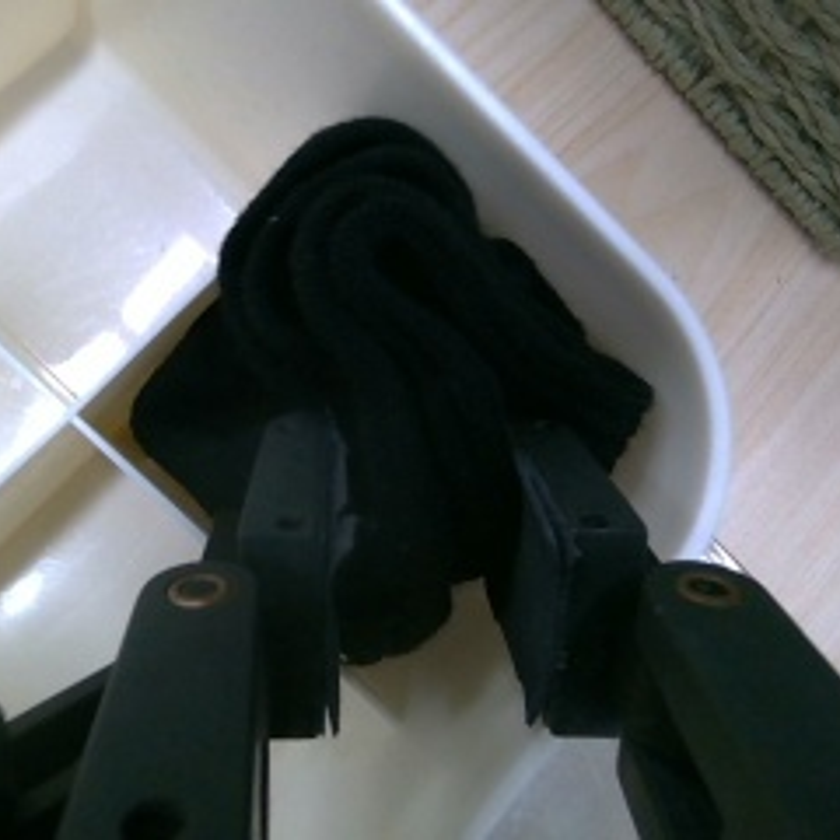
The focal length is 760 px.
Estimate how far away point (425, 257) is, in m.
0.078
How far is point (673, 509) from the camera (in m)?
0.093
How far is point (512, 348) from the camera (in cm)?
8.0
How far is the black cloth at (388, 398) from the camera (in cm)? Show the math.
True size ~ 4.5 cm
Edges: (229, 236), (516, 529)
Size in pixels = sqrt((516 - 229)**2 + (529 - 236)**2) = 410 px
Depth = focal length * true size / size in pixels = 760 * 4.5 / 410 = 8.3 cm
